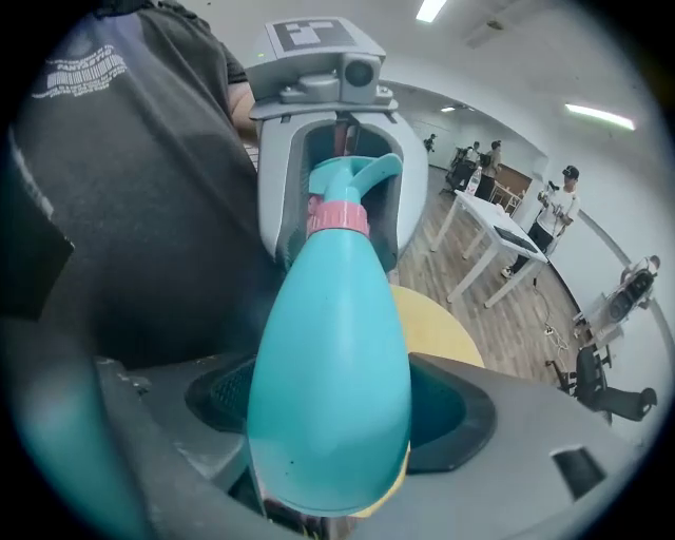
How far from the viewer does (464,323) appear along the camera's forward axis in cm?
121.0

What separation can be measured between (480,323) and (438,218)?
191.5 centimetres

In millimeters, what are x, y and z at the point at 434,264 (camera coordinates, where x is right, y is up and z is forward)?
(1136, 56, 1692)

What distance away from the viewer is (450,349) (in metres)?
0.37

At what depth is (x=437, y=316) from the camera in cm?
43.7

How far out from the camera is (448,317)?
43.3cm

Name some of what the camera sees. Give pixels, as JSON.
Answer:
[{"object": "teal spray bottle", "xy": [332, 348]}]

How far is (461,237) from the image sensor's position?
214.0cm

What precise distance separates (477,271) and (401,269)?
2.399 ft

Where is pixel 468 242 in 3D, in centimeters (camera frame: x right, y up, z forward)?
(210.6, 43.0, 209.6)

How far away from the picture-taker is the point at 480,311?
1283 mm

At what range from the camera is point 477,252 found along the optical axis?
1924 millimetres

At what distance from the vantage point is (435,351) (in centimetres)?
37.4
